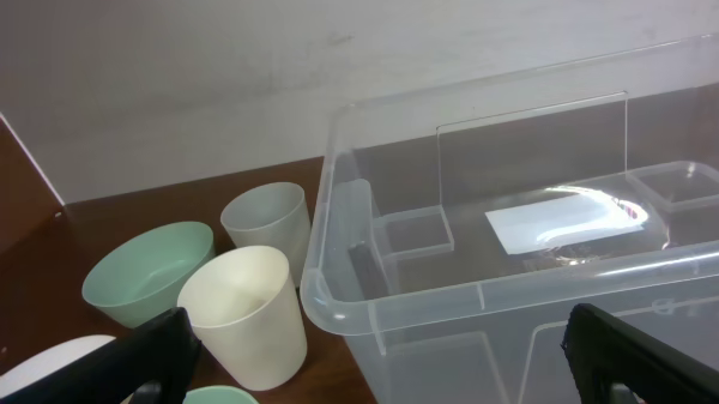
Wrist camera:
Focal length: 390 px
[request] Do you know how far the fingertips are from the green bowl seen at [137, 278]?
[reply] 406 millimeters
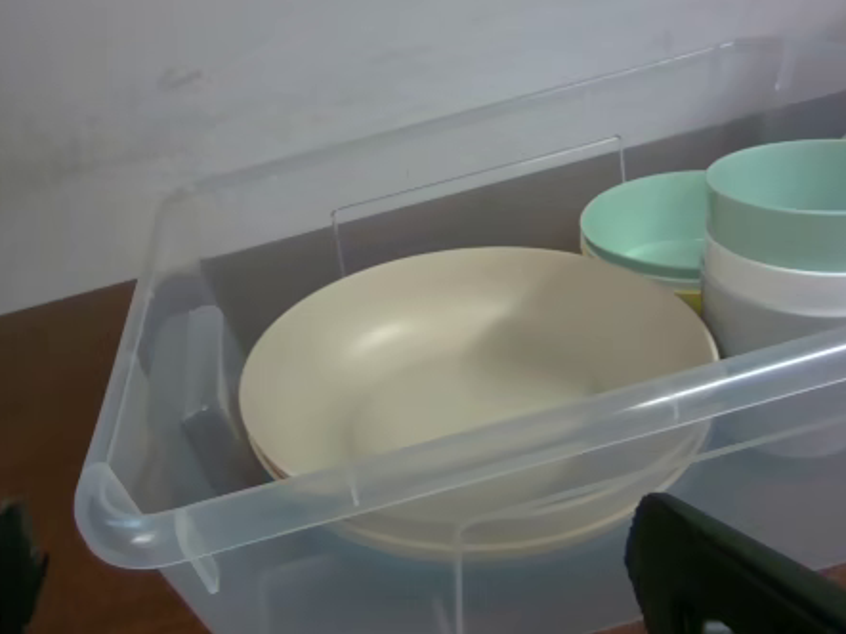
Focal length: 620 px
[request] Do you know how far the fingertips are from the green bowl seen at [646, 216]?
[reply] 375 millimeters
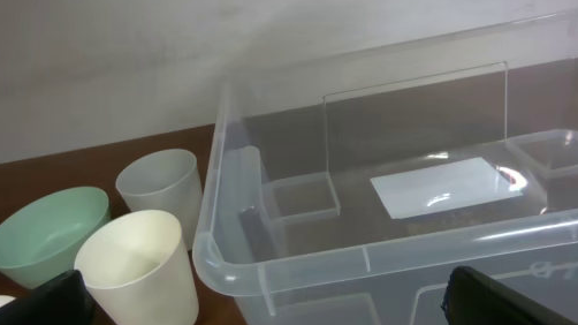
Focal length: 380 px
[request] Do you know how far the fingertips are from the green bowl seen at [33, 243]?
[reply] 405 millimeters
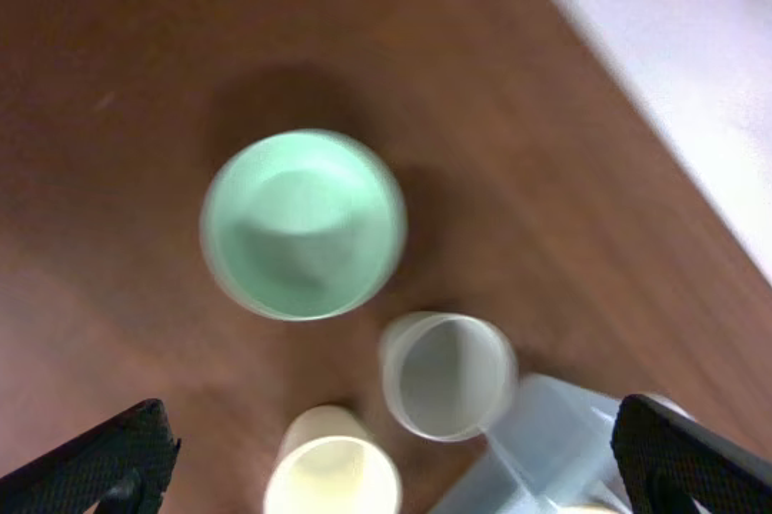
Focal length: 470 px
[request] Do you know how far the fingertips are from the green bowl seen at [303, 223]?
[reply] 256 millimeters
